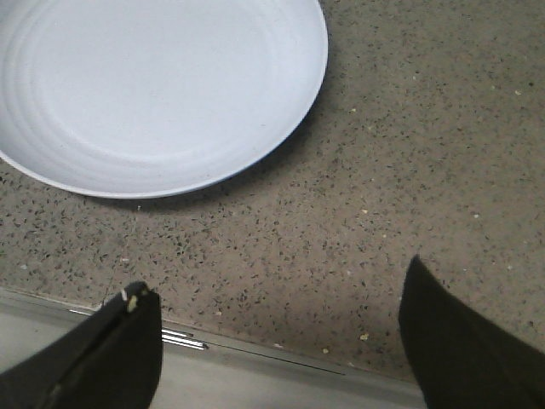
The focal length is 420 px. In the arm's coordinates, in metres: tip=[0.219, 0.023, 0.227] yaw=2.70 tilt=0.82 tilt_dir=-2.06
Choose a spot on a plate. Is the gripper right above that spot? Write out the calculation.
Plate: pixel (133, 98)
Spot straight below the gripper: (269, 354)
Error right in the picture ≈ -0.088 m
Error up in the picture ≈ 0.158 m
Picture right, in the arm's axes = (cos(yaw), sin(yaw)) = (cos(2.70), sin(2.70)) = (-0.904, 0.427)
Picture up, in the arm's axes = (-sin(yaw), cos(yaw)) = (-0.427, -0.904)
Move = error right * picture right + error up * picture up = -0.088 * (-0.904, 0.427) + 0.158 * (-0.427, -0.904) = (0.012, -0.180) m
New position = tip + move = (0.219, 0.023) + (0.012, -0.180) = (0.231, -0.157) m
Length of the move = sqrt(0.012^2 + (-0.180)^2) = 0.180 m
Lined up (within 0.02 m)? 0.180 >= 0.02, so no
